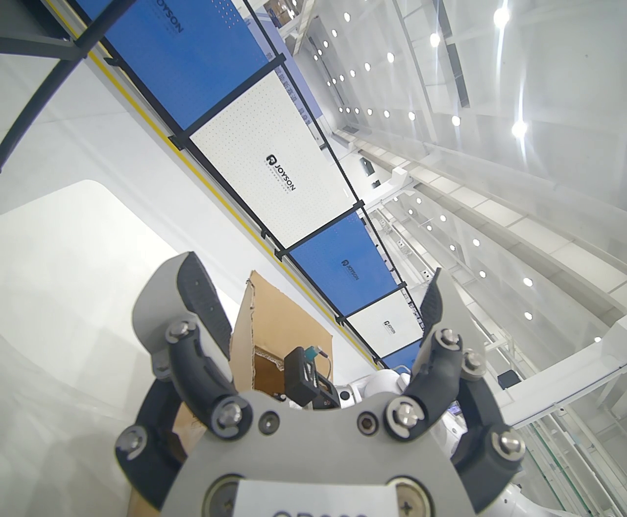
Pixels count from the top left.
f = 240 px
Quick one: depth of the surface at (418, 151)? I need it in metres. Seen from the camera, the surface at (418, 151) lies at a depth of 7.06 m.
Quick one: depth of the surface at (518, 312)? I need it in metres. Seen from the camera, the surface at (518, 312) lies at a depth of 6.26 m.
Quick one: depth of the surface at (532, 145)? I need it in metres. Seen from the camera, the surface at (532, 145) lies at a depth of 4.16 m.
